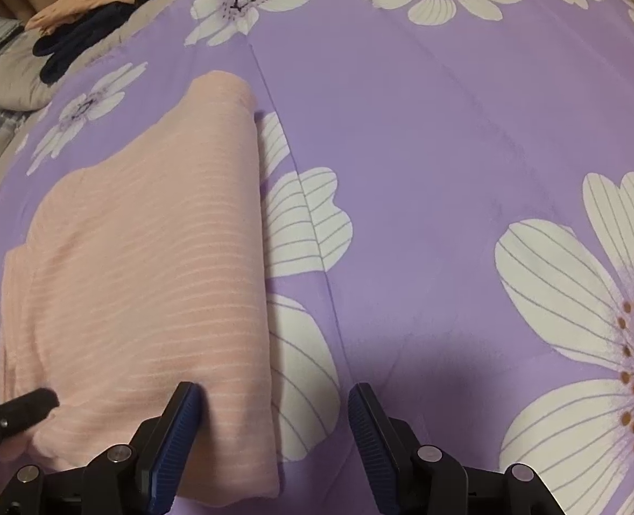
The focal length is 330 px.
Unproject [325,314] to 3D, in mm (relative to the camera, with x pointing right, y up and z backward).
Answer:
(4, -24, -144)

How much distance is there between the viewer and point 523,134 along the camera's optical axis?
0.184 meters

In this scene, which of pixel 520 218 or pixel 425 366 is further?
pixel 520 218

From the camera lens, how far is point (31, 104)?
53.9 cm

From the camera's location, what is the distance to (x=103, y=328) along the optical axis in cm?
13.9

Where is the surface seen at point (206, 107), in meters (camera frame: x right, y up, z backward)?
(-0.066, 0.098, -0.189)

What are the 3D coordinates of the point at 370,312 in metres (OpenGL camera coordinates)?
(0.023, -0.024, -0.142)

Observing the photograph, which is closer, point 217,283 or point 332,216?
point 217,283

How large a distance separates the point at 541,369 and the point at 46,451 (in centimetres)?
25.3

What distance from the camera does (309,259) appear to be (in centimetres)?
16.0

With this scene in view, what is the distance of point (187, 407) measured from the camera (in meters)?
0.092

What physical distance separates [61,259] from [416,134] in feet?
0.797

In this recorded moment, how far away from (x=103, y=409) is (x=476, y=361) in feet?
0.536

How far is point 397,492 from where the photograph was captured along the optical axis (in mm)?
62

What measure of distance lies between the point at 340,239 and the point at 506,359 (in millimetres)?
96

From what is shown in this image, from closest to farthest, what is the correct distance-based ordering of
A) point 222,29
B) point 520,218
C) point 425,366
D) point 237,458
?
point 237,458 → point 425,366 → point 520,218 → point 222,29

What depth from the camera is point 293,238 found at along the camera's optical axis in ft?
0.551

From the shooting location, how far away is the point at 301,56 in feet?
0.963

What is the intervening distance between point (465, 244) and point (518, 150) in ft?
0.291

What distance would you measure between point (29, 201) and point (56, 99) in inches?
15.48

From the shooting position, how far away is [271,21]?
1.179 feet

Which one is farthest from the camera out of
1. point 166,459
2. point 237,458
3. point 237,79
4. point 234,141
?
point 237,79

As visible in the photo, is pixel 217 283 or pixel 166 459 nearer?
pixel 166 459
